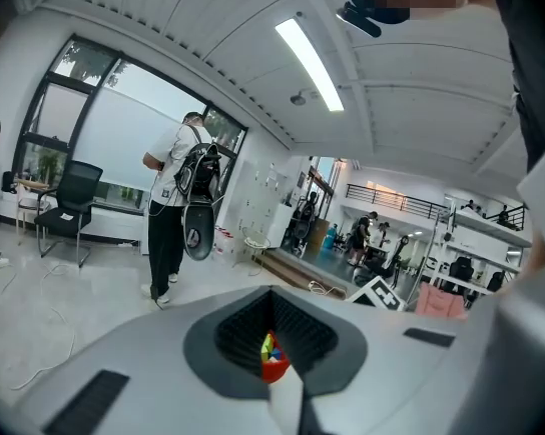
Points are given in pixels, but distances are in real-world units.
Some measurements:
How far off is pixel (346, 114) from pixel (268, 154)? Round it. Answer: Roughly 169cm.
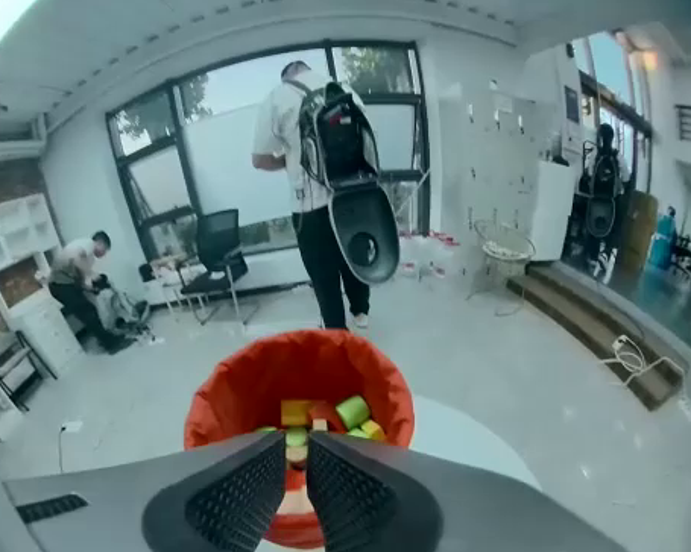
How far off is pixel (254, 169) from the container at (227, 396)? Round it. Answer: Roughly 253cm.
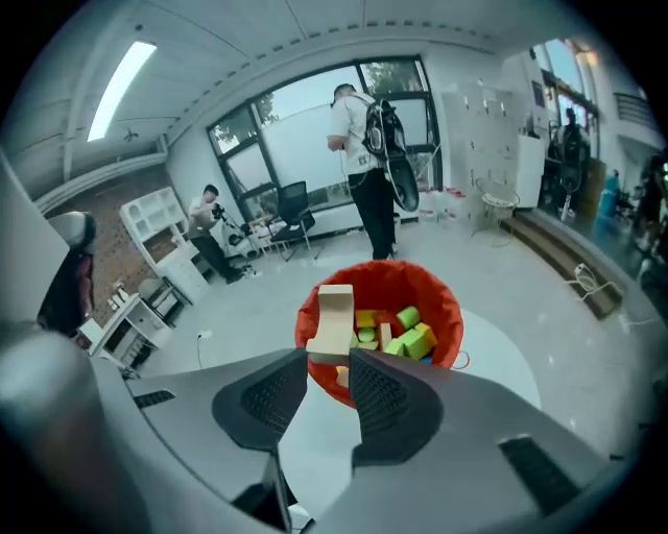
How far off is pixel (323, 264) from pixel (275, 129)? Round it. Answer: Roughly 214cm.
